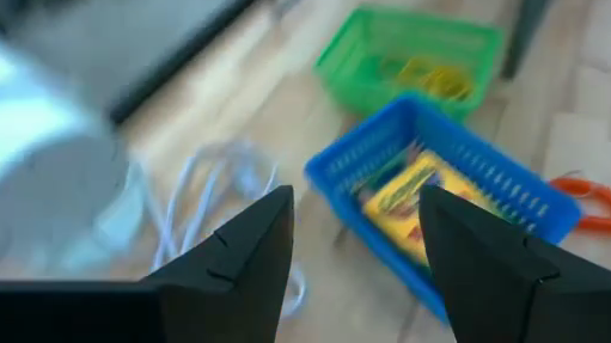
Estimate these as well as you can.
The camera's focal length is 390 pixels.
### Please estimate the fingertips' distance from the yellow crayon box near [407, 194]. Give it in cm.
Roughly 18.9 cm.

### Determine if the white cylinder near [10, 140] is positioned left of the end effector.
Yep.

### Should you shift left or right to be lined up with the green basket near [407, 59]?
Right.

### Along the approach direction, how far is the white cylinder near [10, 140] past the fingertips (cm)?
Roughly 10.1 cm.

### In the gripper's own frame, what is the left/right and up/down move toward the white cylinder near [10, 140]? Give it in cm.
Left: 18.5 cm, then down: 2.2 cm.

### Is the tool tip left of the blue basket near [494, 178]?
Yep.

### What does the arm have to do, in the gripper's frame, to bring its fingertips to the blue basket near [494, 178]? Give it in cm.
Right: 11.4 cm, then down: 7.3 cm, then forward: 15.7 cm.

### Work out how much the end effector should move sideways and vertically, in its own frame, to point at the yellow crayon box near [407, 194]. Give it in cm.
Right: 5.1 cm, then down: 8.7 cm.

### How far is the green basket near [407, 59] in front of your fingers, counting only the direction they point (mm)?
Roughly 328 mm.

